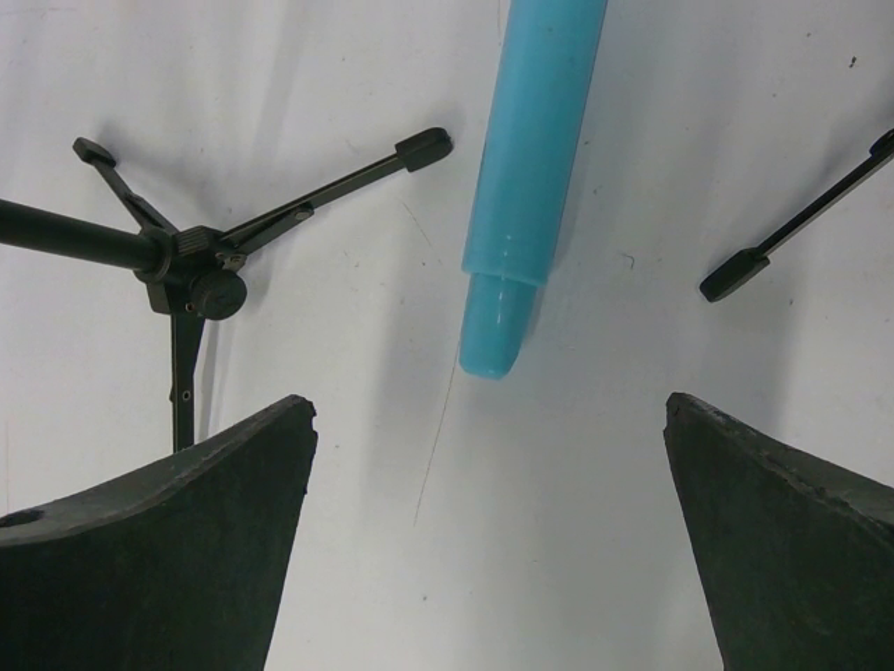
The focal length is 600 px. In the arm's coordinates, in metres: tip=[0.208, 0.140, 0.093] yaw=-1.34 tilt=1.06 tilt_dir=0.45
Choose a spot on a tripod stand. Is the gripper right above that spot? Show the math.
Tripod stand: at (187, 262)
Going straight down, the gripper lands at: (571, 410)
Offset right in the image ~ -0.148 m
Offset up in the image ~ 0.060 m
Image right, in the arm's axes = (cos(yaw), sin(yaw)) = (cos(-1.34), sin(-1.34)) = (0.229, -0.973)
Image up, in the arm's axes = (-sin(yaw), cos(yaw)) = (0.973, 0.229)
Move = offset right * image right + offset up * image up = -0.148 * (0.229, -0.973) + 0.060 * (0.973, 0.229) = (0.024, 0.158) m
Target = tip + move = (0.208, 0.140) + (0.024, 0.158) = (0.232, 0.298) m
Length of the move = sqrt(0.024**2 + 0.158**2) = 0.160 m
Lined up (within 0.02 m)? 0.160 >= 0.02, so no
